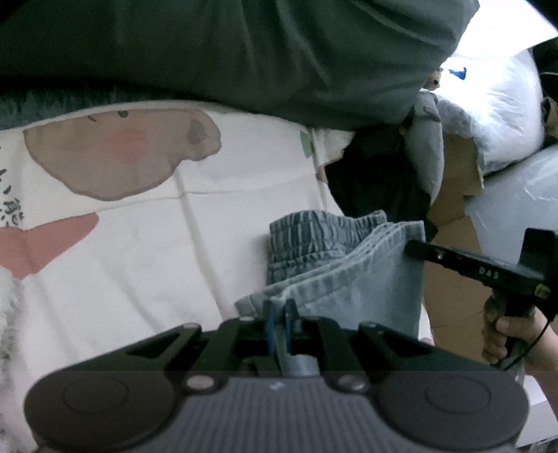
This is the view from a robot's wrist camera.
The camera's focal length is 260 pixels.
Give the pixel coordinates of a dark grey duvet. 244,52
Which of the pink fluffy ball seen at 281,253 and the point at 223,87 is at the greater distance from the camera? No pink fluffy ball visible
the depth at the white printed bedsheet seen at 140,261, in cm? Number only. 16.7
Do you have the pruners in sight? No
